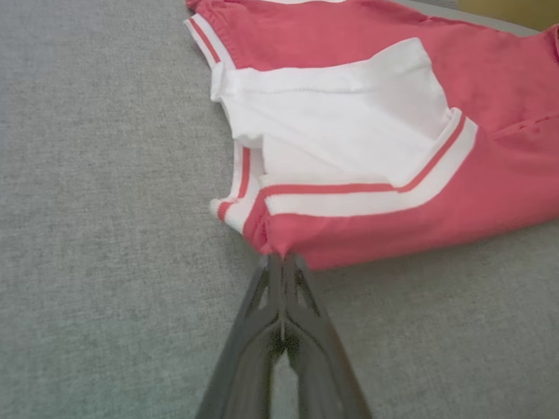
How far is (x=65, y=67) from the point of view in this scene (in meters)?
0.184

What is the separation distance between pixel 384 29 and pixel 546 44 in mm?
226

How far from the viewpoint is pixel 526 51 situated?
351mm

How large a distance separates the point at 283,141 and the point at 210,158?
3.6 cm

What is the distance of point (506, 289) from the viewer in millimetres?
167

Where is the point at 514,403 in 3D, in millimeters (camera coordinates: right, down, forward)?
(100, 82, 137)

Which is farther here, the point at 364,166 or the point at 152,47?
the point at 152,47

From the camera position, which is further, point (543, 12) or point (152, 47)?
point (543, 12)

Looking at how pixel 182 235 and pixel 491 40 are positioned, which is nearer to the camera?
pixel 182 235

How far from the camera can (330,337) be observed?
0.072 meters

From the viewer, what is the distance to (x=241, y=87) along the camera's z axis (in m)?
0.190

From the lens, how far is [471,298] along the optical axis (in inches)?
6.26

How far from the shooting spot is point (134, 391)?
105 millimetres

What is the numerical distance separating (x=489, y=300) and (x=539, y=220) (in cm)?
7.0

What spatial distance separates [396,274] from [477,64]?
9.35 inches

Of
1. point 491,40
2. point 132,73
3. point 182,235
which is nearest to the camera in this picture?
point 182,235

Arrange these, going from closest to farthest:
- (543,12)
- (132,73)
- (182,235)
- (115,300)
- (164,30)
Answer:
(115,300) < (182,235) < (132,73) < (164,30) < (543,12)

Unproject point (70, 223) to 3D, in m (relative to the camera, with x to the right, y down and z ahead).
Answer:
(-0.081, 0.005, 0.132)

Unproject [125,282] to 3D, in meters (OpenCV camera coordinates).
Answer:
(-0.056, 0.027, 0.124)

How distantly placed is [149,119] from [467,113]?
203 mm

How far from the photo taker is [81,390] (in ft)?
0.336

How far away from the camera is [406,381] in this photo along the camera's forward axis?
13.0 centimetres

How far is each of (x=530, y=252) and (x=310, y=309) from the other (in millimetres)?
168
